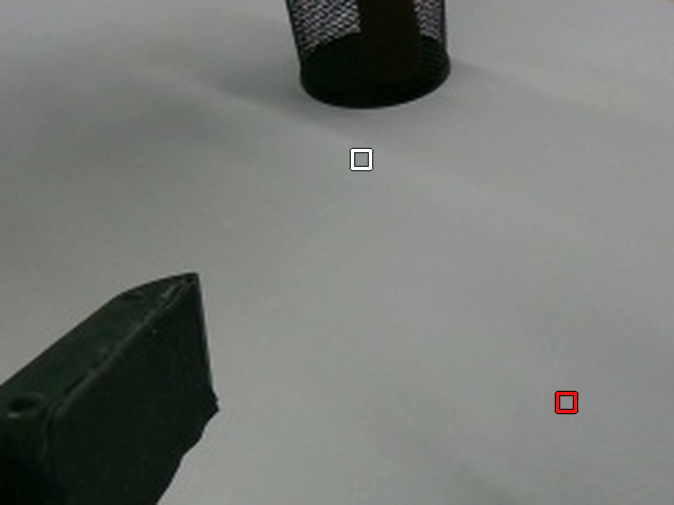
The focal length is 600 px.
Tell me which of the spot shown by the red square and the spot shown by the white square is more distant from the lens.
In this photo, of the spot shown by the red square and the spot shown by the white square, the more distant one is the spot shown by the white square.
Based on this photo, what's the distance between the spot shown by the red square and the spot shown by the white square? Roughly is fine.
The estimated distance from the spot shown by the white square to the spot shown by the red square is 15 cm.
